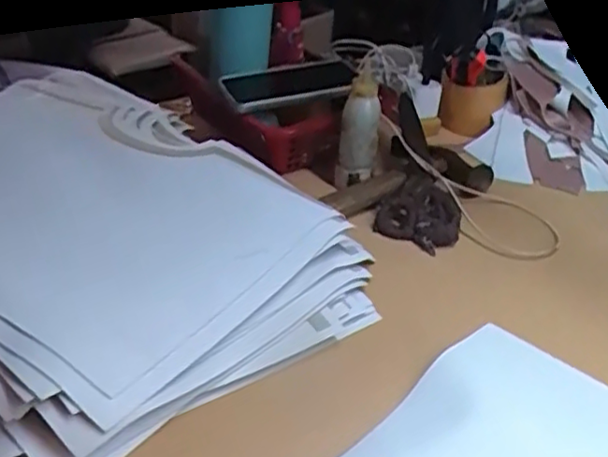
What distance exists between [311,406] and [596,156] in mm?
485

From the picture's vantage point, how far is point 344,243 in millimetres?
585

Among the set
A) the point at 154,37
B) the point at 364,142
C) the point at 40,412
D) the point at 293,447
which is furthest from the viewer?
the point at 154,37

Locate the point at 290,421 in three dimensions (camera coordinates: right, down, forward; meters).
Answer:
(-0.011, 0.159, 0.532)

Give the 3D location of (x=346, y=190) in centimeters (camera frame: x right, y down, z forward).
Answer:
(4.5, -4.0, 68.6)

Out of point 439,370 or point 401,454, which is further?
point 439,370

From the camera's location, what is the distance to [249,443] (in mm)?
526

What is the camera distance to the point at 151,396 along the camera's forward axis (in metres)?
0.44

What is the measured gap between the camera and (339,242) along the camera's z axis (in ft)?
1.90

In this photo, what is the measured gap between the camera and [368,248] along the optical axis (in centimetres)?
62.9

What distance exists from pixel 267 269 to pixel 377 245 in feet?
0.48

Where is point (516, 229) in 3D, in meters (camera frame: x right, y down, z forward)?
(0.215, 0.001, 0.654)

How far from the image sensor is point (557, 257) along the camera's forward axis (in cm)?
63.7

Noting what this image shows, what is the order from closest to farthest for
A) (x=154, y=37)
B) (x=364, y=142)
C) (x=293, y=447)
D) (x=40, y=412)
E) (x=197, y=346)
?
1. (x=40, y=412)
2. (x=197, y=346)
3. (x=293, y=447)
4. (x=364, y=142)
5. (x=154, y=37)

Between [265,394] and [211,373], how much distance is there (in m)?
0.06

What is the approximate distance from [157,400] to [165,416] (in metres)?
0.02

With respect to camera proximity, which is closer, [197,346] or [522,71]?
[197,346]

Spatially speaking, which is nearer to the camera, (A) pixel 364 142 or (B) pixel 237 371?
(B) pixel 237 371

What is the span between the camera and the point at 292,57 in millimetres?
829

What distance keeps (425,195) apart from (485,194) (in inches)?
3.54

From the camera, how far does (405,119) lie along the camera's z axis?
0.74 meters

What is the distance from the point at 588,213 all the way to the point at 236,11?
47.5 centimetres

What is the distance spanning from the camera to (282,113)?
74.8cm
